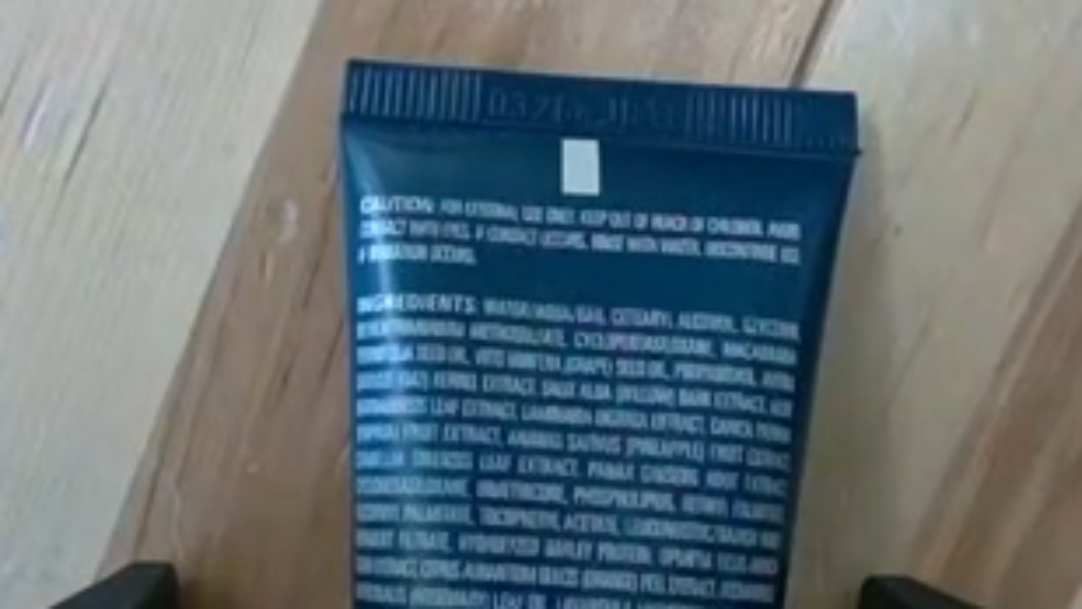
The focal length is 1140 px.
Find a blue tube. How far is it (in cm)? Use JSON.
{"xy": [590, 218], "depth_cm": 9.5}
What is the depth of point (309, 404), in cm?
10.5
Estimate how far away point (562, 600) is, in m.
0.089
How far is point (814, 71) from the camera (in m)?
0.102
